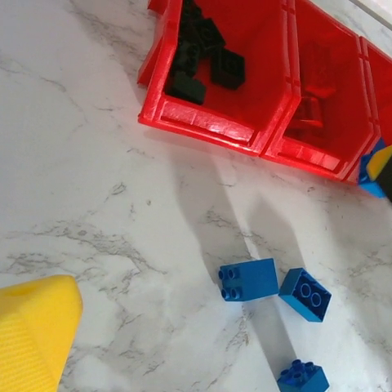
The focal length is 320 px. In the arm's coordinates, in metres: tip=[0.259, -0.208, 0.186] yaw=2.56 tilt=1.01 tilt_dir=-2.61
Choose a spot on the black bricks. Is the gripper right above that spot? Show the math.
Black bricks: pixel (202, 57)
Spot straight below the gripper: (102, 300)
Offset right in the image ≈ 0.057 m
Offset up in the image ≈ 0.240 m
Image right, in the arm's axes = (cos(yaw), sin(yaw)) = (cos(2.56), sin(2.56)) = (-0.836, 0.549)
Image up, in the arm's axes = (-sin(yaw), cos(yaw)) = (-0.549, -0.836)
Move = offset right · image right + offset up · image up = 0.057 · (-0.836, 0.549) + 0.240 · (-0.549, -0.836) = (-0.179, -0.169) m
Goal = tip + move = (0.259, -0.208) + (-0.179, -0.169) = (0.080, -0.377) m
Distance to move = √((-0.179)² + (-0.169)²) = 0.246 m
Lined up (within 0.02 m)? 0.246 ≥ 0.02, so no
